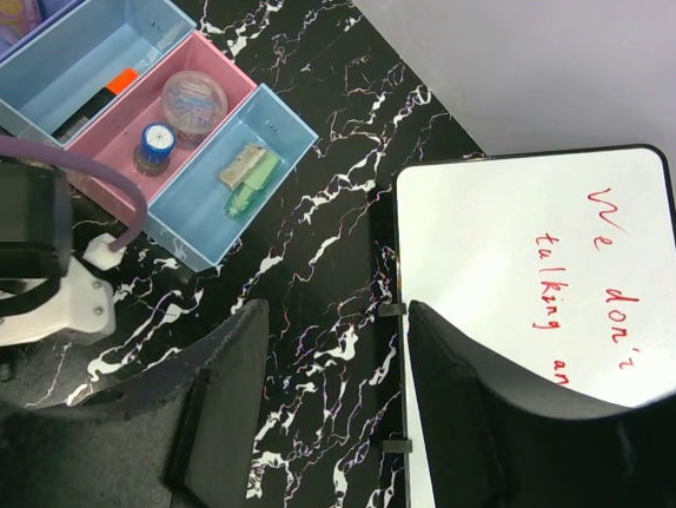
Need depth of the green highlighter at (252, 178) from the camera. No need to be exact. -> About 48 centimetres.
What's the depth to the spot at (191, 192)? No need to be exact. -> About 46 centimetres.
Estimate depth: the spot at (107, 276). No need to be exact. -> About 42 centimetres.
Work out how far the spot at (151, 131) is from the camera's viewpoint. No need to be exact. -> About 39 centimetres.
Using depth, how far is the green highlighter at (252, 178) from the spot at (191, 192)? No need to be exact. -> About 6 centimetres.
